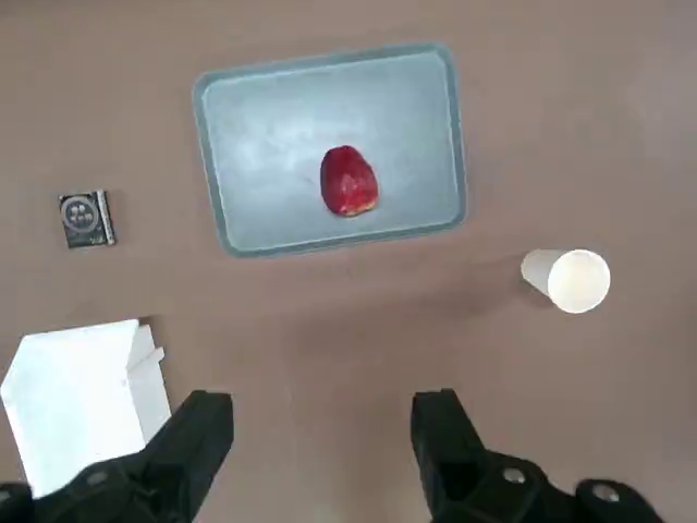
Say the depth of the red apple @ <349, 183>. (Unit: centimeters) No need to be exact.

50

What is the depth value of the gray tray @ <273, 119> in centimeters? No need to be exact.

57

What distance separates pixel <584, 251> from the camera in centimeters? No need to be exact.

51

